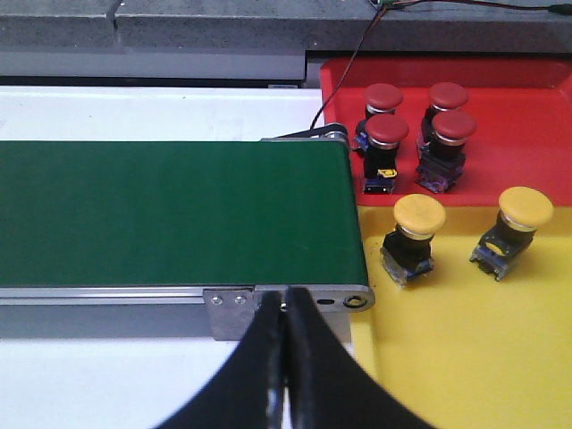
1. From this vantage point, how far off is the red plastic tray at (509, 97) in centimeters?
Roughly 55.6 centimeters.
2. how far is it the yellow plastic tray at (465, 358) to the green conveyor belt at (171, 214)
Give it in centimeters.
24.3 centimeters or so.
3. Estimate the distance from the camera to the yellow plastic tray at (465, 358). Give it in centimeters.
Depth: 32.6 centimeters.
4. Let me check the distance from the spot at (206, 63) to the red plastic tray at (509, 97). Give it in centimeters.
Roughly 38.4 centimeters.
5. depth of the spot at (206, 63)
Give it in centimeters.
About 56.1 centimeters.
